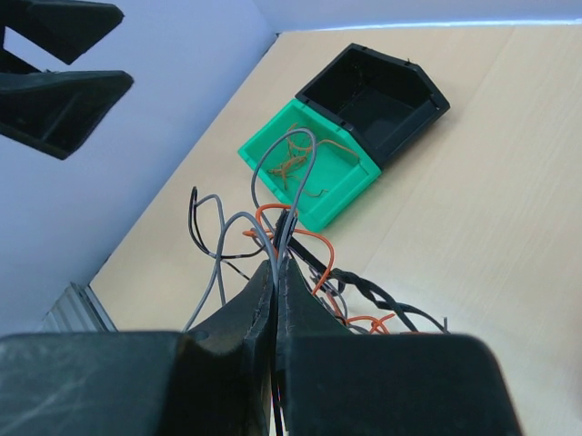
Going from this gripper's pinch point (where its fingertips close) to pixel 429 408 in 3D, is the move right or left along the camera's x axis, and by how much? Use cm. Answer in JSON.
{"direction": "right", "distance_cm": 1.7}

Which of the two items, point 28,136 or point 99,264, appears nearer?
point 28,136

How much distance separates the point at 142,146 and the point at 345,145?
0.481 metres

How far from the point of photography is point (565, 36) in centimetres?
44.4

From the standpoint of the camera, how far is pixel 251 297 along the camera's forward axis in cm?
10.0

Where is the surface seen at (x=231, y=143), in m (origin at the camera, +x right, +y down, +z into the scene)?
(-0.121, -0.154, 0.711)

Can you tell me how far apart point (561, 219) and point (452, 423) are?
405mm

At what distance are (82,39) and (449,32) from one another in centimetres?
50.7

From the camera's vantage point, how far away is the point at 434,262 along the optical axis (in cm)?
39.0

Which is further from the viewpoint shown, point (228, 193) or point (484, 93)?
point (228, 193)

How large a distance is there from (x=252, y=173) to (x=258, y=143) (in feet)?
0.318

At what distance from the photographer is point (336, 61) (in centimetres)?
52.9

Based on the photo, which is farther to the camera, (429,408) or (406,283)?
(406,283)

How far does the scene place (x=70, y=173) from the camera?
0.680 metres

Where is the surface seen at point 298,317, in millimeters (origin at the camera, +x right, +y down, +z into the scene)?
(1, 23, 86)

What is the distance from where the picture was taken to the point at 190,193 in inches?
27.46

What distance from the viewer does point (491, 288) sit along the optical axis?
1.147 feet

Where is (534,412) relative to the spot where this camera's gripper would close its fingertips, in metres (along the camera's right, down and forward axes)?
(0.202, 0.137, 0.140)

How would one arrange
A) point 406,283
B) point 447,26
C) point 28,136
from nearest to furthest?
1. point 28,136
2. point 406,283
3. point 447,26

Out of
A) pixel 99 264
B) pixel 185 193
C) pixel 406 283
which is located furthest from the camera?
pixel 99 264

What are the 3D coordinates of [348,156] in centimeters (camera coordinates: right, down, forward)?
(7.7, -8.9, 49.9)

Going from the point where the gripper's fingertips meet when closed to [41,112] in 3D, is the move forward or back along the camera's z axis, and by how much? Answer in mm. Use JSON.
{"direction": "forward", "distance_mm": 110}

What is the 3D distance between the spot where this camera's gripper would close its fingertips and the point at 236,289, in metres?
0.384

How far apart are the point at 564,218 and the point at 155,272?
1.937 feet

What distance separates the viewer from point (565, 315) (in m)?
0.309

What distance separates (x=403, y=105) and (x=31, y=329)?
0.829 m

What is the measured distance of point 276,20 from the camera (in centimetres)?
82.0
